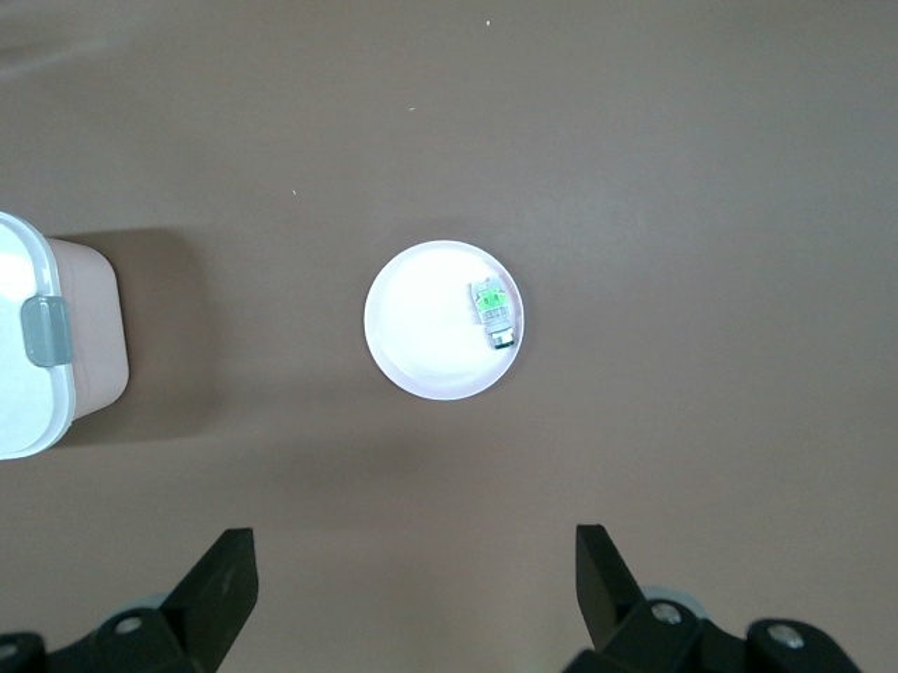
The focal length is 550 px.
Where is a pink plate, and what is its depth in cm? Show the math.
Position in the image: (421, 331)
Edges: (364, 320), (525, 320)
Size in the image = 525 - 364 = 161 px
Real size ~ 18.5 cm
Distance from the camera = focal length * real size / size in the image = 550 * 18.5 / 161 = 63.2 cm
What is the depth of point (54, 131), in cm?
63.1
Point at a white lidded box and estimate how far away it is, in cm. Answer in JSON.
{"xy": [21, 407], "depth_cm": 50.7}
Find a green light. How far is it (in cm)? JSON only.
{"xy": [493, 314], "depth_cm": 61.3}
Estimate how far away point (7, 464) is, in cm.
67.3
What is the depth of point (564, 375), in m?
0.639
